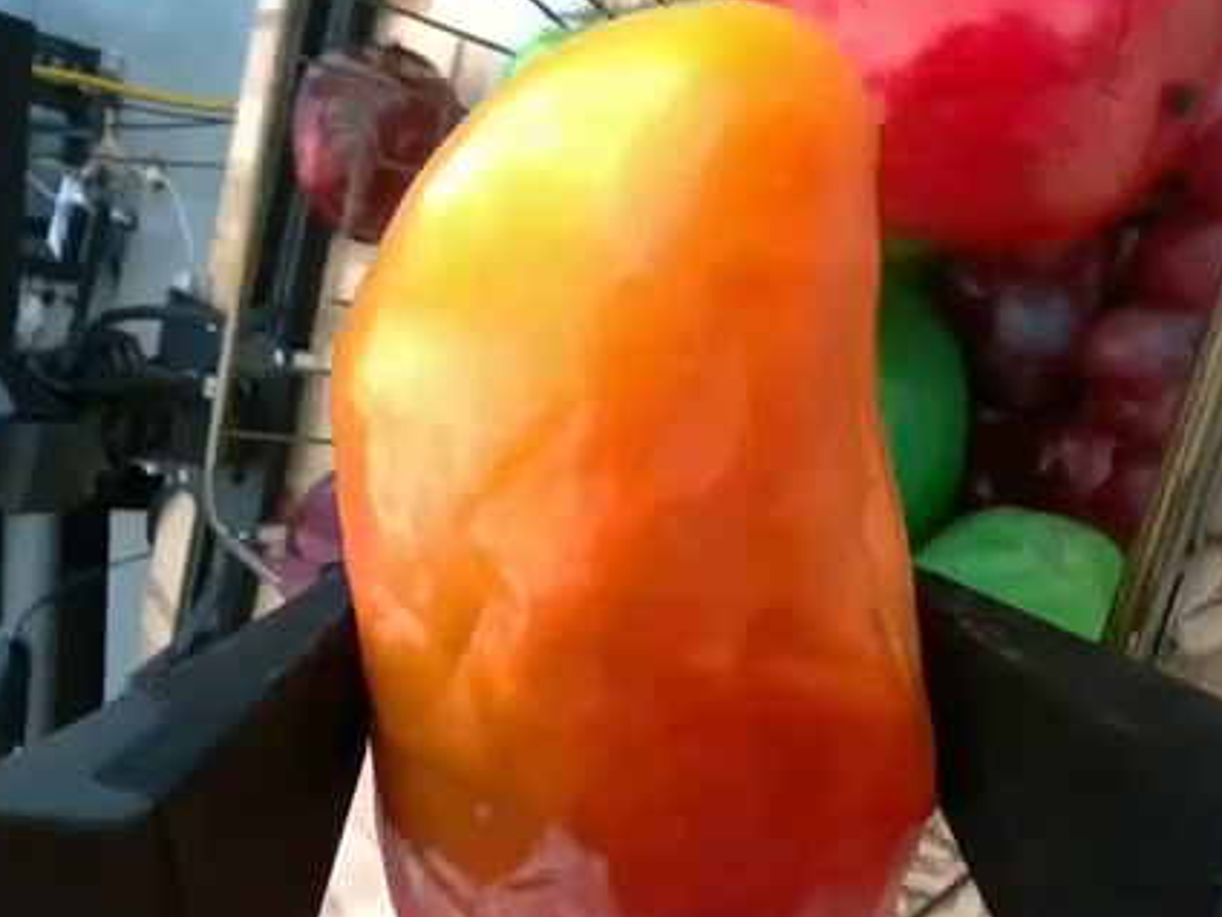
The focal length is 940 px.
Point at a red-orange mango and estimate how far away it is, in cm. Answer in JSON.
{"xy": [635, 436], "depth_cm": 7.4}
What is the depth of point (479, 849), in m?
0.085
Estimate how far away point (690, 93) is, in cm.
7.2
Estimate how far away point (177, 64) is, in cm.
311.7
